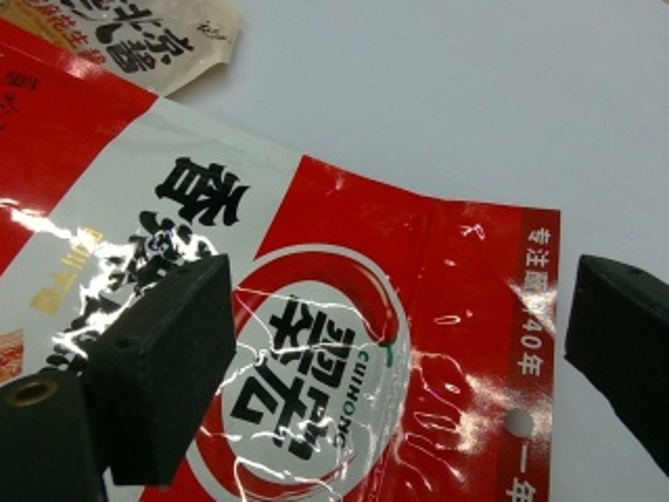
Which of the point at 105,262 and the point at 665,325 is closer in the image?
the point at 665,325

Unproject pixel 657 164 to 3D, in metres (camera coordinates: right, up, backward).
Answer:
(0.159, 0.043, -0.212)

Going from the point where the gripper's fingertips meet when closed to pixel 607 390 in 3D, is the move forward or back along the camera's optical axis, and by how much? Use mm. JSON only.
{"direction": "back", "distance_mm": 29}

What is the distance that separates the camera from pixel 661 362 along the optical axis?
69mm

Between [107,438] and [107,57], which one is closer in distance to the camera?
[107,438]

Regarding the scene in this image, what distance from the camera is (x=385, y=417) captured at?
5.12 inches

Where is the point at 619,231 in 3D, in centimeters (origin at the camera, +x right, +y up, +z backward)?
(12.2, 0.8, -18.6)

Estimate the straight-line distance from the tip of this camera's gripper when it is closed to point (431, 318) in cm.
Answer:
4.2

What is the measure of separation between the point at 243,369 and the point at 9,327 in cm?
6.1

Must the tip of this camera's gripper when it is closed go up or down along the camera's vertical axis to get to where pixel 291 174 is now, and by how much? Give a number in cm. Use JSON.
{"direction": "up", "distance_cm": 3.5}

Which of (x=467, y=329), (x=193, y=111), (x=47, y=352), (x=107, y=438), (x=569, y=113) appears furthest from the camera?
(x=569, y=113)

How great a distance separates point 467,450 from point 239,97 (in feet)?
0.529

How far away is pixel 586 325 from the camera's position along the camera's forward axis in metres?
0.088

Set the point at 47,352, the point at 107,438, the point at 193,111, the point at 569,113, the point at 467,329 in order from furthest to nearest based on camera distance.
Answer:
the point at 569,113, the point at 193,111, the point at 467,329, the point at 47,352, the point at 107,438

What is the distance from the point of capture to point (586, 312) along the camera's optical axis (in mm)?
88

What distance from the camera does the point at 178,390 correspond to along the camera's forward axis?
7.4 centimetres

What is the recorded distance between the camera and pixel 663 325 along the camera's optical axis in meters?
0.069

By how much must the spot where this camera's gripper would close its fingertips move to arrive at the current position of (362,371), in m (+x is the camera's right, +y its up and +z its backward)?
(-0.007, -0.030, -0.026)

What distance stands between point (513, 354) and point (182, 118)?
0.142 m

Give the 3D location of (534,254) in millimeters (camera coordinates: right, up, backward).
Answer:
(71, -1, -156)

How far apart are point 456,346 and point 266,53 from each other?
15.9cm

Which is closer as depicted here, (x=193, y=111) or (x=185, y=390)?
(x=185, y=390)

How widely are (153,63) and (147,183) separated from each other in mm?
69

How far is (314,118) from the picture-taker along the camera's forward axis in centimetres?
19.6

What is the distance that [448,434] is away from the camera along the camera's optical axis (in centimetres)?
12.8

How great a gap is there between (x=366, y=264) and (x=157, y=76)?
0.116m

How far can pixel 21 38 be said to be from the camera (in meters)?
0.165
